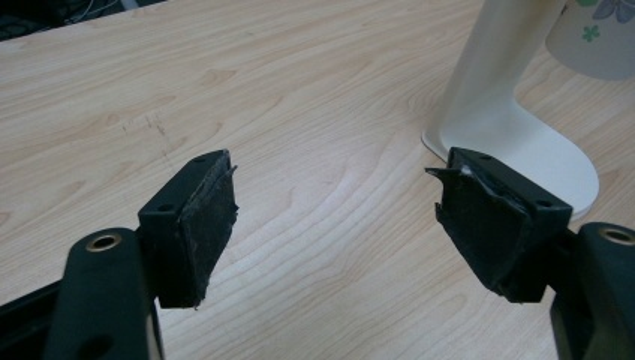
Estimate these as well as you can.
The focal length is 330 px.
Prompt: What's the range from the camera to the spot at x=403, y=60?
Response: Approx. 35.9 cm

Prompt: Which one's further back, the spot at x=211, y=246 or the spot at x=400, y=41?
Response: The spot at x=400, y=41

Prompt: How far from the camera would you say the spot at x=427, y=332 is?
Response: Approx. 19.6 cm

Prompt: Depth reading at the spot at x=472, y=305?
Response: Approx. 20.6 cm

